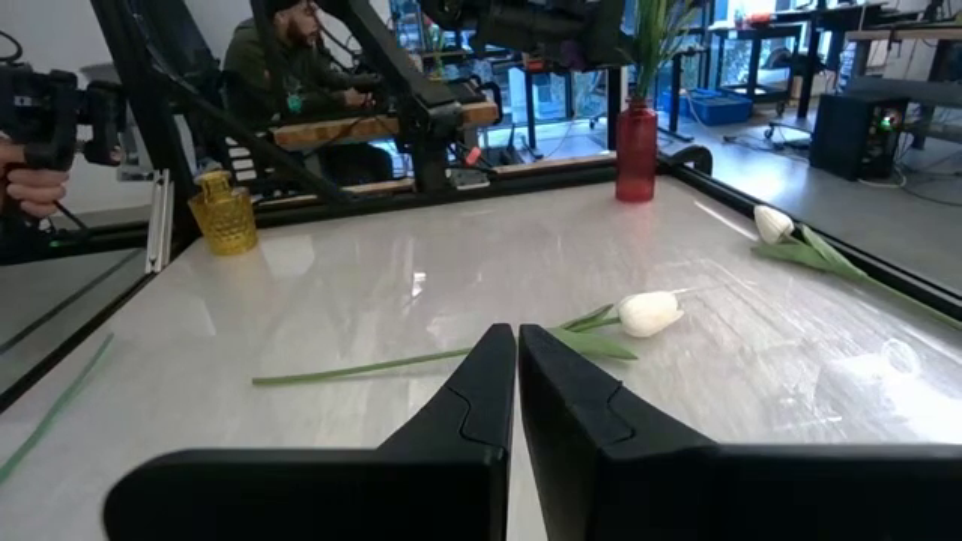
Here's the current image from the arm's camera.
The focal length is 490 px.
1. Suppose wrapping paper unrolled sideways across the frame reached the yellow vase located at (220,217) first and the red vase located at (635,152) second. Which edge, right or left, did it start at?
left
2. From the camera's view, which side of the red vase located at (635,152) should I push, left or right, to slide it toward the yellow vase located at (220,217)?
right
